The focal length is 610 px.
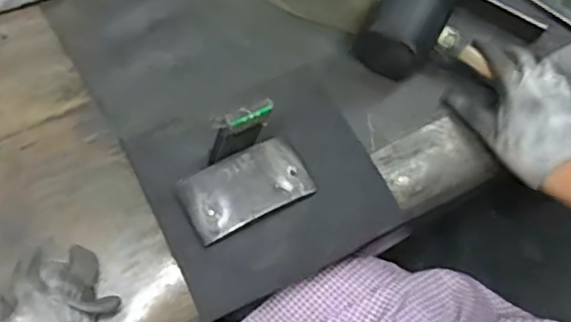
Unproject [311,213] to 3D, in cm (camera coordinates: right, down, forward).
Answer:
(2.1, 4.6, 55.7)

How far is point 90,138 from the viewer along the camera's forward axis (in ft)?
1.848

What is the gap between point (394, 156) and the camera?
61.5 cm

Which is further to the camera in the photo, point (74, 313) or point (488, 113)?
point (488, 113)

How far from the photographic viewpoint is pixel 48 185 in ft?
1.769

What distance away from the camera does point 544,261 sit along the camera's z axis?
1643mm

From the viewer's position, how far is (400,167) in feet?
2.014

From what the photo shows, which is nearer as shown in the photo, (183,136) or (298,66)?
(183,136)

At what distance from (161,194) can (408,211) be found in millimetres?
233

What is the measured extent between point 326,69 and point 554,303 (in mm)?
1266

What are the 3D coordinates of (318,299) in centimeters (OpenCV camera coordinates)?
(2.9, 13.1, 60.8)

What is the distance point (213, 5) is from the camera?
63.2 cm

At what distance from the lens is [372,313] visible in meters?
0.597

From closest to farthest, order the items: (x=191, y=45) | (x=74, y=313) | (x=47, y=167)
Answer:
(x=74, y=313), (x=47, y=167), (x=191, y=45)

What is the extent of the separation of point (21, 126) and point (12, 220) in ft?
0.316

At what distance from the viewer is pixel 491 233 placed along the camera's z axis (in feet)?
5.383

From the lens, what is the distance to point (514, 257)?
5.411 feet

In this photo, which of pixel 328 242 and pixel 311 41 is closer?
pixel 328 242

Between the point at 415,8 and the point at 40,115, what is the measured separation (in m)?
0.376

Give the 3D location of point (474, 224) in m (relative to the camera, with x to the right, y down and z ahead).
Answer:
(0.471, 0.157, 1.639)

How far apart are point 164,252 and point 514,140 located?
342 millimetres

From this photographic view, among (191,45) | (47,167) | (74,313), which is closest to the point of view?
(74,313)

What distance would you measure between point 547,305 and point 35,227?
1.458 metres
